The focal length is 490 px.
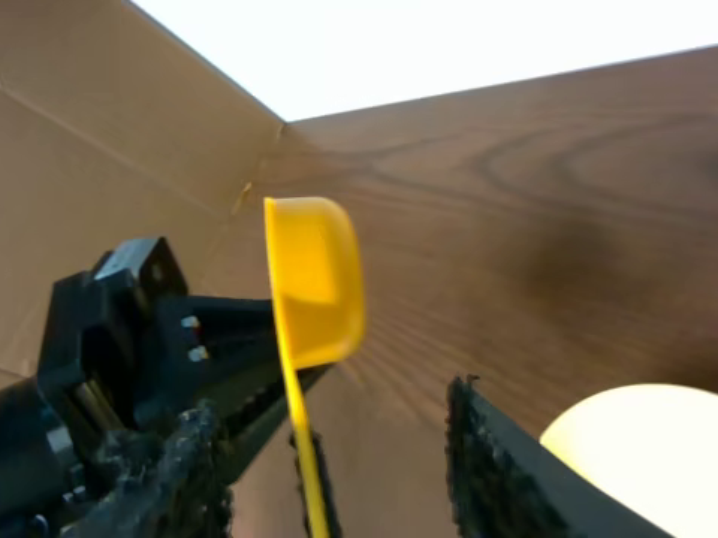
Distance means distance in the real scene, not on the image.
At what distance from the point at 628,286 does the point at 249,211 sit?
64.3 centimetres

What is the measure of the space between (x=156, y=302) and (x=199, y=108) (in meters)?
0.727

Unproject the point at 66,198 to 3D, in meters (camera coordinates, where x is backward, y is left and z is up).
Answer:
(-0.731, 0.464, 0.113)

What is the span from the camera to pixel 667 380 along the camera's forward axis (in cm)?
30.2

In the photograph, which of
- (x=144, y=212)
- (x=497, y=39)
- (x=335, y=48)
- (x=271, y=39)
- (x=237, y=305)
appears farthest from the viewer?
(x=144, y=212)

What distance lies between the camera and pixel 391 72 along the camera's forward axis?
599 millimetres

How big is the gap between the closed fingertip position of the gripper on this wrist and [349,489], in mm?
366

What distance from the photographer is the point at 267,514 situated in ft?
1.564

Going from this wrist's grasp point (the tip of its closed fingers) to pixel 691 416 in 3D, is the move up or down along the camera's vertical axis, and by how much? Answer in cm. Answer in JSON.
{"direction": "down", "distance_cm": 2.9}

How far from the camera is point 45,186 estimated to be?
71.2 centimetres

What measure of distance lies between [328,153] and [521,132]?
336mm

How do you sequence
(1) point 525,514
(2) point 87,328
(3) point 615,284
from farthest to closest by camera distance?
(3) point 615,284
(2) point 87,328
(1) point 525,514

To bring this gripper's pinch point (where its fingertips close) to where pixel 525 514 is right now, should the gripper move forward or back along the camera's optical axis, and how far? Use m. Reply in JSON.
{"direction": "back", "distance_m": 0.030}

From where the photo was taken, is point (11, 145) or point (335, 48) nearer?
point (335, 48)

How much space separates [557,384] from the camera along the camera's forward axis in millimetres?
345

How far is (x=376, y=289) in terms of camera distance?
52.0 centimetres

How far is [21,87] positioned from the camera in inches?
26.48

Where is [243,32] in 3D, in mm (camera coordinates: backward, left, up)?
(-669, 164, 335)

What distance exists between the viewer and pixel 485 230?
45.3cm

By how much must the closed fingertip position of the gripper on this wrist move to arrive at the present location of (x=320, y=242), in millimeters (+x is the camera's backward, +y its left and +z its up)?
(-57, 4, 43)

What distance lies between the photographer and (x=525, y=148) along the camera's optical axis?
46.6 centimetres

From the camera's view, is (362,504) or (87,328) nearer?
(87,328)

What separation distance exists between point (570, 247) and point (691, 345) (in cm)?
11.1

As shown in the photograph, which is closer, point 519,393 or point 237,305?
point 237,305

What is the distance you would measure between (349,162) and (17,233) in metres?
0.519

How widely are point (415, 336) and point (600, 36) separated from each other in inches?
11.74

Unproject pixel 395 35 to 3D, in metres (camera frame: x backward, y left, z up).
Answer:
(-0.528, -0.039, 0.254)
